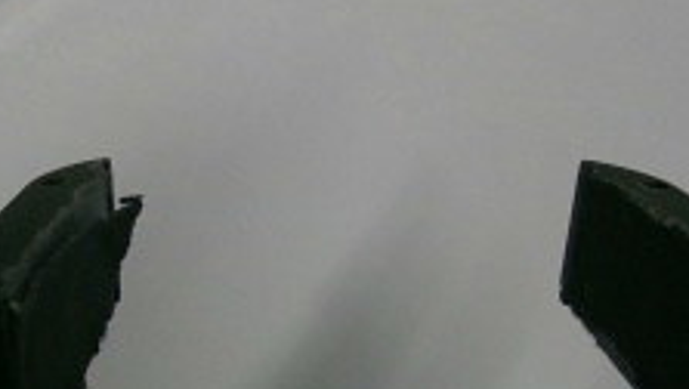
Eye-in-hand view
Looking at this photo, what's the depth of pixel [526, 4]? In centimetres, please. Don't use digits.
Twenty-four centimetres
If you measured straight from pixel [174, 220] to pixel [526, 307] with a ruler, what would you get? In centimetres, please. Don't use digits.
Nine centimetres
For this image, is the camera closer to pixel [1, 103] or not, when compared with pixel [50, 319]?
No
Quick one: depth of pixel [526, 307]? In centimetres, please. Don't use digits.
Eighteen centimetres
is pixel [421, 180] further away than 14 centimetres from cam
Yes
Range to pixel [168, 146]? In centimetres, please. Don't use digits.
Eighteen centimetres
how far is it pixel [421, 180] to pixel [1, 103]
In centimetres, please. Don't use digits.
Twelve centimetres
